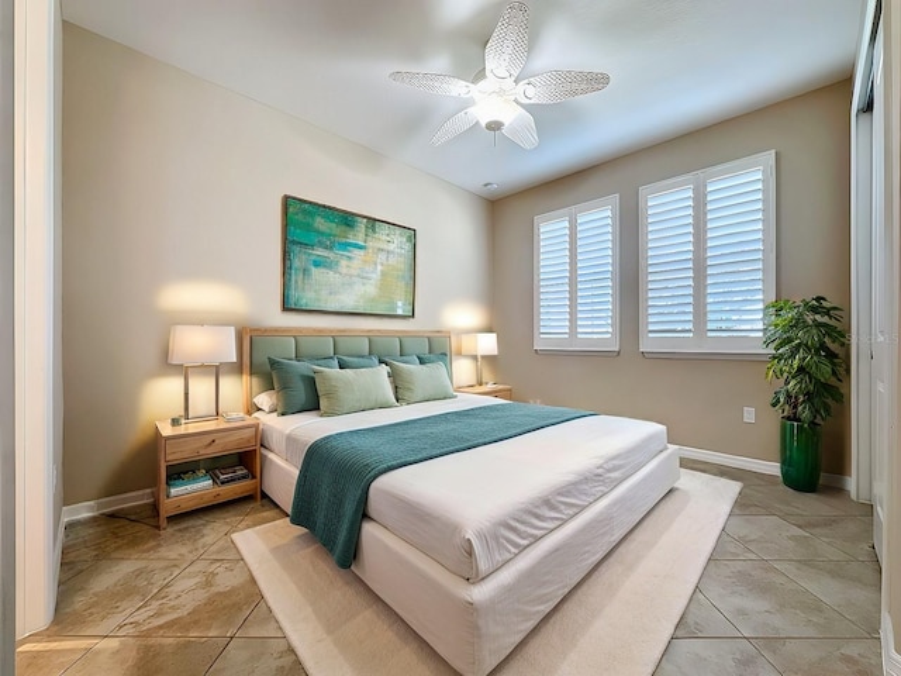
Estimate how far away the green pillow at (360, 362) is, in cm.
332.6
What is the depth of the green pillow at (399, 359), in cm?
374.0
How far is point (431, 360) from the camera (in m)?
3.97
